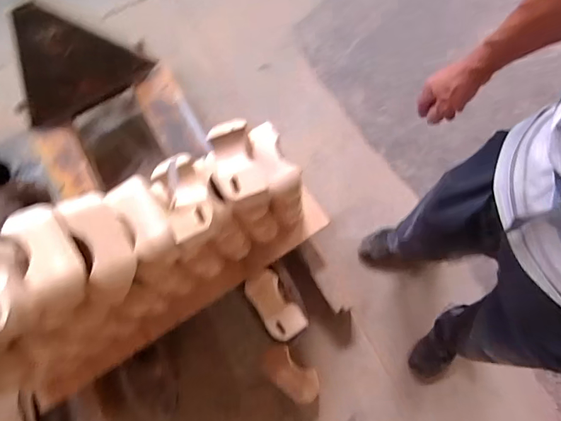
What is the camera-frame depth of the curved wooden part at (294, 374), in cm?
112.5
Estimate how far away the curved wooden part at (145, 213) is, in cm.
78.8
